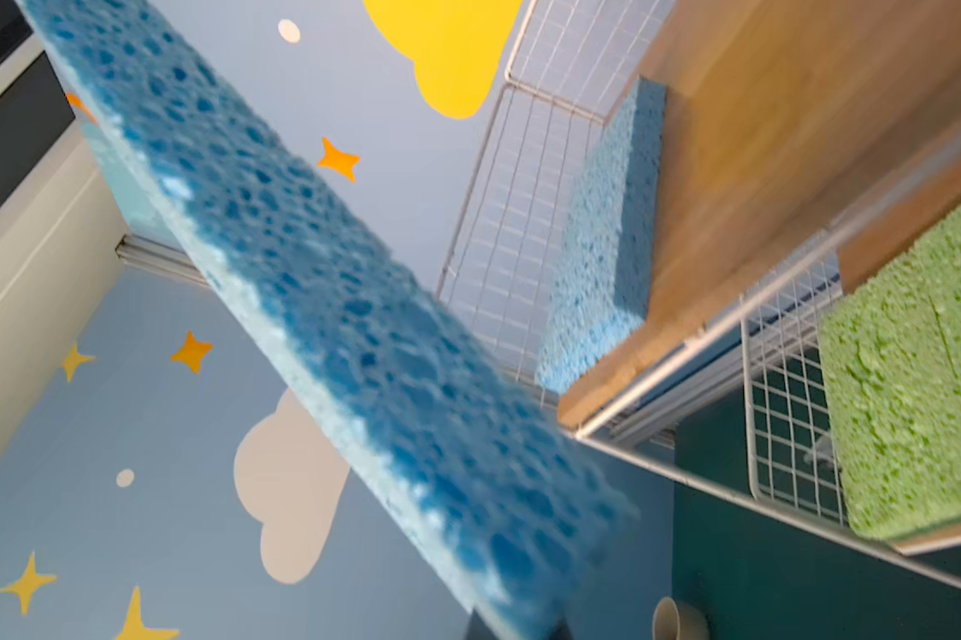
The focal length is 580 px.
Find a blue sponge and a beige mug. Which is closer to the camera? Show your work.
Blue sponge: pixel (604, 265), depth ≈ 21.4 cm
Beige mug: pixel (679, 620), depth ≈ 72.7 cm
Comparison: 21.4 < 72.7
Answer: blue sponge
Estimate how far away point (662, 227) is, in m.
0.21
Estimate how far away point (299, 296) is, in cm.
8.5
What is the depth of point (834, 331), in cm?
31.9
